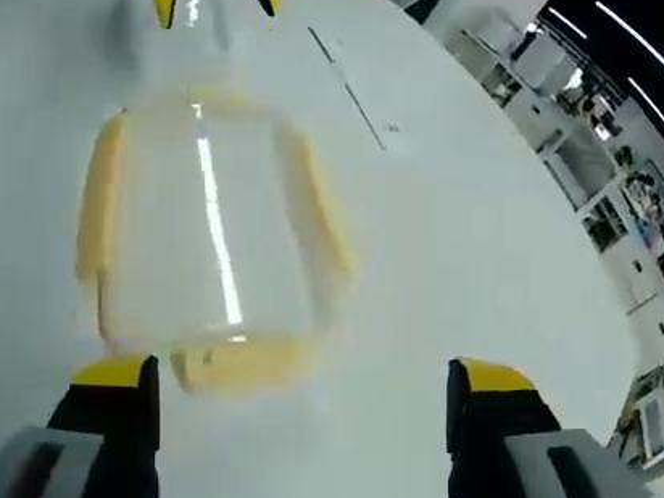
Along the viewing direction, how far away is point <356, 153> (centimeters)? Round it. 32 cm
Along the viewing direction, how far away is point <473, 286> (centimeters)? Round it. 30 cm
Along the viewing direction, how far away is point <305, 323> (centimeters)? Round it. 20 cm
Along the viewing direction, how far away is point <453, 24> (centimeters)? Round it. 243 cm
